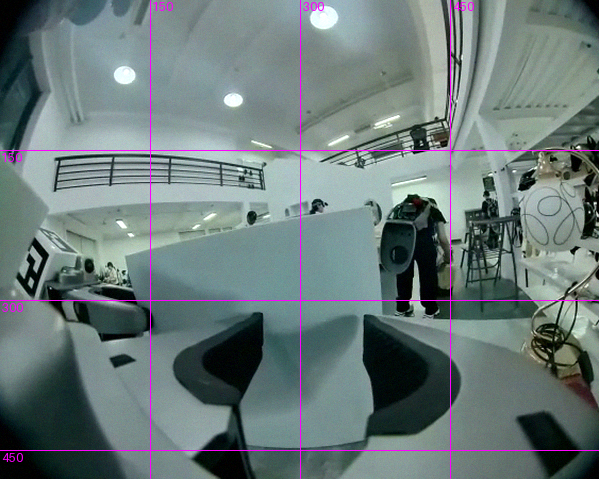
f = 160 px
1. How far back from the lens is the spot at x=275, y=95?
443 cm
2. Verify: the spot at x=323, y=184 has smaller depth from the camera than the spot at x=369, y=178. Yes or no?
no
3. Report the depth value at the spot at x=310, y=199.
438 cm
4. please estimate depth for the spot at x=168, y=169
346 cm
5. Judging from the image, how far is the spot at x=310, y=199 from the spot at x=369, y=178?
169 cm
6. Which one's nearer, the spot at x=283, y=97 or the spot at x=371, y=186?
the spot at x=371, y=186
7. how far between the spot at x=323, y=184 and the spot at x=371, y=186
125 cm
